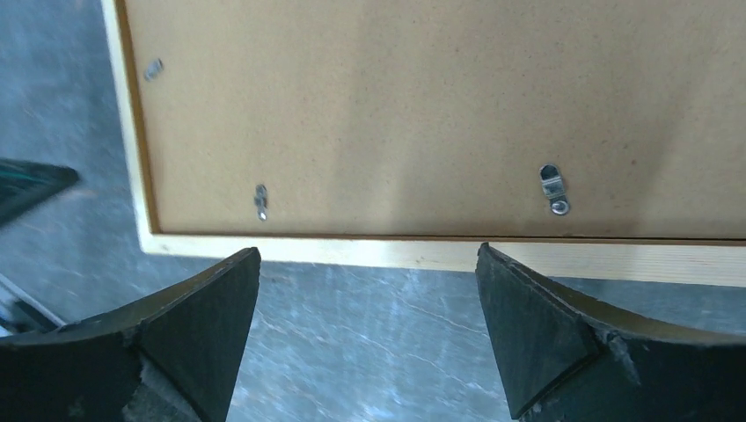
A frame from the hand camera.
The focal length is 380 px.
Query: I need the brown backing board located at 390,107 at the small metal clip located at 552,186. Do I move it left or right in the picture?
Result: Right.
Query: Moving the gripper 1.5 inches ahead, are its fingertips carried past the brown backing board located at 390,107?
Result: No.
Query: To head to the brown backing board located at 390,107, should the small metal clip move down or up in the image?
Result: Up.
